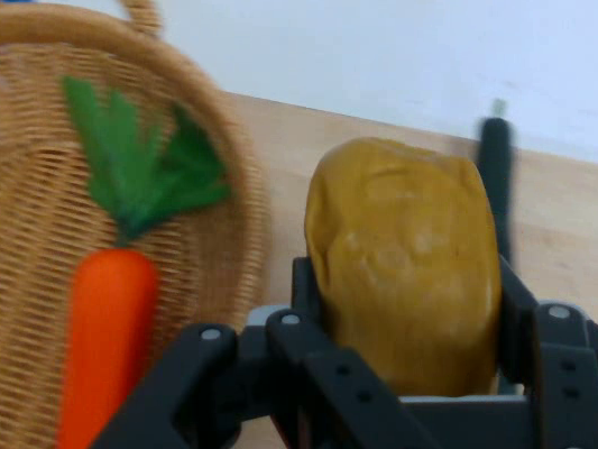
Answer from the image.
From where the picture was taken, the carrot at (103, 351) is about 30.6 centimetres away.
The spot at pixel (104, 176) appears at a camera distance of 37.2 centimetres.
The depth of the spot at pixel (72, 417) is 29.8 centimetres.
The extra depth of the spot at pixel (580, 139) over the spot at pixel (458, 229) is 23.5 centimetres.
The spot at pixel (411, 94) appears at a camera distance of 42.5 centimetres.
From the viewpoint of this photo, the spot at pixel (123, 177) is 36.5 centimetres away.
